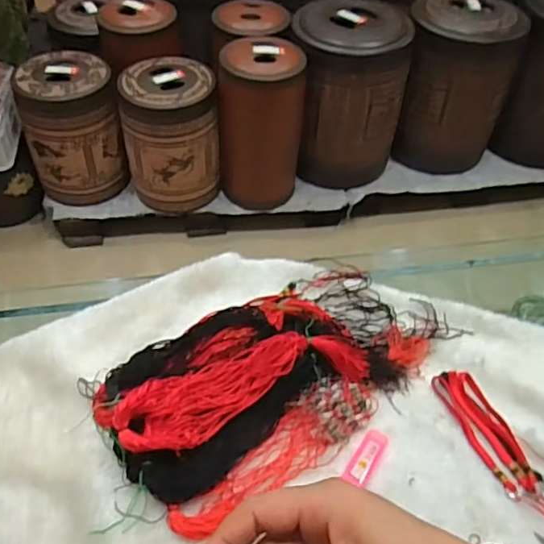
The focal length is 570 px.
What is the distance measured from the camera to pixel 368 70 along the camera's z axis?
1676mm

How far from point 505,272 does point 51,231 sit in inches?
62.80

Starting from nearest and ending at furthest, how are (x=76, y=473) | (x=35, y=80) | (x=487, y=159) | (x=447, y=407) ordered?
(x=76, y=473) < (x=447, y=407) < (x=35, y=80) < (x=487, y=159)

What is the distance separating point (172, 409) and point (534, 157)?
2.03 meters

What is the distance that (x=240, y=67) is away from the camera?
1634mm

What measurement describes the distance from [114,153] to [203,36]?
1.545ft

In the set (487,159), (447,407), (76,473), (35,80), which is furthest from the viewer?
(487,159)

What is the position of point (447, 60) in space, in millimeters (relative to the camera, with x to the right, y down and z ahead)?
(552, -663, 1778)

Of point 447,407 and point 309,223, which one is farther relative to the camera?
point 309,223

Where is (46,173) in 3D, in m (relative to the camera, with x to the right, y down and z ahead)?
(-0.734, -0.320, 1.837)

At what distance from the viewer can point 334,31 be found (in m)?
1.71

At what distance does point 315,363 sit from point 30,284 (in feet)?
5.34

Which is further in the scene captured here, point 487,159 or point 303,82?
point 487,159

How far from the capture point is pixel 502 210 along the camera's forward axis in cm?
202.3

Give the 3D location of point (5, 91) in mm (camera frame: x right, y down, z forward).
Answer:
(-790, -535, 1670)

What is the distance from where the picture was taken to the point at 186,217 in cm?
195.1

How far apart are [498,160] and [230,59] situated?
114.0cm

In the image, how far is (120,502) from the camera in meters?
0.53

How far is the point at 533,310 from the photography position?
79.5 cm

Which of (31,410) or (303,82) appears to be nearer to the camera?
(31,410)

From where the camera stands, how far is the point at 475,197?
6.753ft

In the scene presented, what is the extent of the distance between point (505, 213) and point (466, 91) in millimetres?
442

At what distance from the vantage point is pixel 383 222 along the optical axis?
2.02m
